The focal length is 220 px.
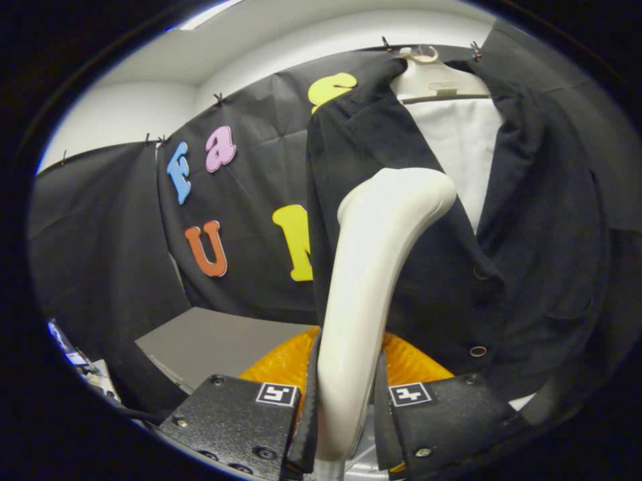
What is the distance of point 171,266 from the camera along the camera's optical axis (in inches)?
41.02

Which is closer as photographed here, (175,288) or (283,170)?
(283,170)

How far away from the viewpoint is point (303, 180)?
0.685m

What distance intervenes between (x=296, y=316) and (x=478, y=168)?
876 mm

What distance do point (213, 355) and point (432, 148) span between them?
57.1 cm

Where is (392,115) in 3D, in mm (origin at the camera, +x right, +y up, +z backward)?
(73, 161, -190)

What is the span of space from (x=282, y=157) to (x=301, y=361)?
731 millimetres

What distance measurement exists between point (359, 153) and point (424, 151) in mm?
73

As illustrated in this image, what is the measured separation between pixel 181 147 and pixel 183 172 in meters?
0.182

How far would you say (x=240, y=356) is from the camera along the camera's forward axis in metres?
0.364

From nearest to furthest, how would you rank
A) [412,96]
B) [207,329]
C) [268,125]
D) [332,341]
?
1. [332,341]
2. [412,96]
3. [207,329]
4. [268,125]

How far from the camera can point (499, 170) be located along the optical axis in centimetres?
14.5

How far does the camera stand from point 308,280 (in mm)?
781

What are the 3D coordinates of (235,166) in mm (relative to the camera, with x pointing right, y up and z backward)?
(-355, 343, -778)

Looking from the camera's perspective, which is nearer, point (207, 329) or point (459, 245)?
point (459, 245)

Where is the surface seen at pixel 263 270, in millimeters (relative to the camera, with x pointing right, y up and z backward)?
(-241, -138, -861)

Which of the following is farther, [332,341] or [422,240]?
[422,240]

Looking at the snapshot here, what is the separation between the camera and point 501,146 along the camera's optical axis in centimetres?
13.8

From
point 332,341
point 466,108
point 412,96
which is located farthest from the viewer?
point 412,96

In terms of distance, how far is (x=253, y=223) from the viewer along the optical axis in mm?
809

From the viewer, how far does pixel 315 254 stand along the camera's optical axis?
0.309 metres

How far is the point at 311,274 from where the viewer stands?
2.502 feet

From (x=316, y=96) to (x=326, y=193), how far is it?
596 millimetres
